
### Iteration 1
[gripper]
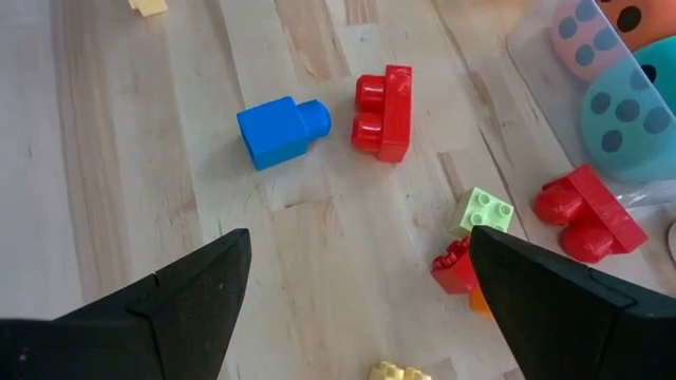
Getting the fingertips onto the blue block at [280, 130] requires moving 47 millimetres to the left, 13 millimetres up and 121 millimetres forward.

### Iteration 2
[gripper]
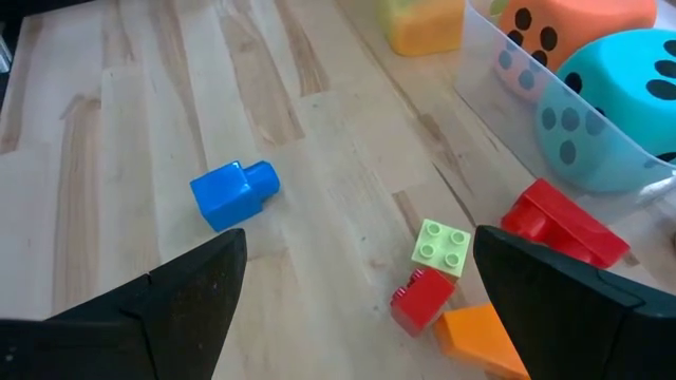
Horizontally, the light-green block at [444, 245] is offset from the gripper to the right.
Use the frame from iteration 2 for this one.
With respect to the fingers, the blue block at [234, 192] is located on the left.
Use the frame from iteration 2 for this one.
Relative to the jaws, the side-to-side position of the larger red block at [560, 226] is 129 millimetres to the right.
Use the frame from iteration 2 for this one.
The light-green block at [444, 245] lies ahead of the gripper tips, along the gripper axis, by 98 millimetres.
